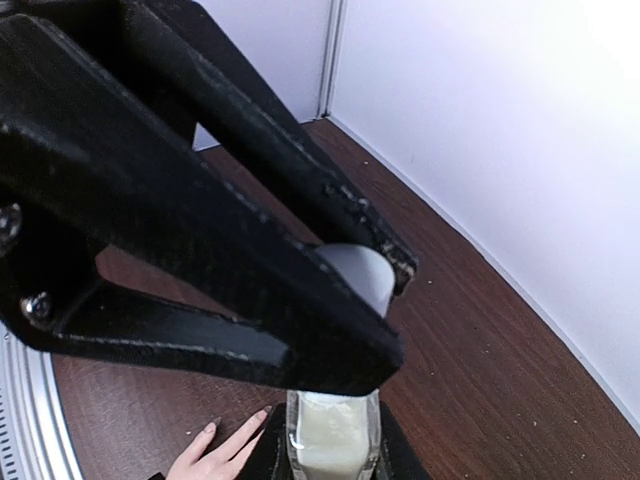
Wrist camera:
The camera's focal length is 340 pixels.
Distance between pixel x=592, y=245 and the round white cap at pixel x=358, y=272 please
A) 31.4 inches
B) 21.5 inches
B) 21.5 inches

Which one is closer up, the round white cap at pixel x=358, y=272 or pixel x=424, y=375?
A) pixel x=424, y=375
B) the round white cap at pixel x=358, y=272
B) the round white cap at pixel x=358, y=272

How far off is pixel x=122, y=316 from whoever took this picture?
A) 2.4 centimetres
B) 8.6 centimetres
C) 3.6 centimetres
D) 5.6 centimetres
D) 5.6 centimetres

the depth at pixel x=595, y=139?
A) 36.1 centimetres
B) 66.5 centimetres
A) 36.1 centimetres

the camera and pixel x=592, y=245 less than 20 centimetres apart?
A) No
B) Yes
A) No

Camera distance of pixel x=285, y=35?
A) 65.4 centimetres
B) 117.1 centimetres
A) 65.4 centimetres

